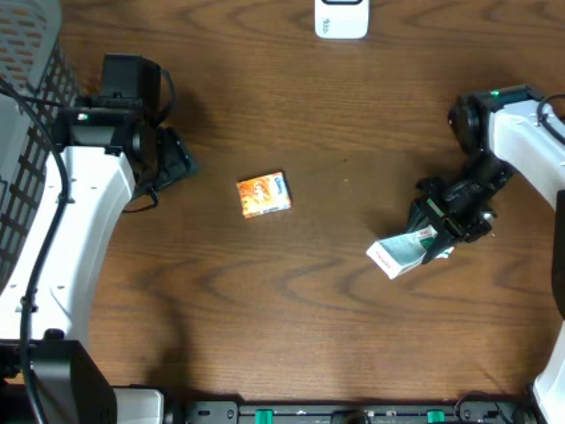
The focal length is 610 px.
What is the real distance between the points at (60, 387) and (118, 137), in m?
0.221
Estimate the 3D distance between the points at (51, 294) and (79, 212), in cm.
7.5
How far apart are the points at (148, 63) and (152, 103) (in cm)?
4.2
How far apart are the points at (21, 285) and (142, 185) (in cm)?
25.5
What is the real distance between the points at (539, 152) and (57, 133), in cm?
44.5
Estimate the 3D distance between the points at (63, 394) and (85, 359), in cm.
2.9
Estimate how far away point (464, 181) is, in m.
0.760
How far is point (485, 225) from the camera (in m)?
0.804
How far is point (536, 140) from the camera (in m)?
0.594
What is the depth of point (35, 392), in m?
0.406
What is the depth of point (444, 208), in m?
0.782
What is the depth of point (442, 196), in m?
0.788
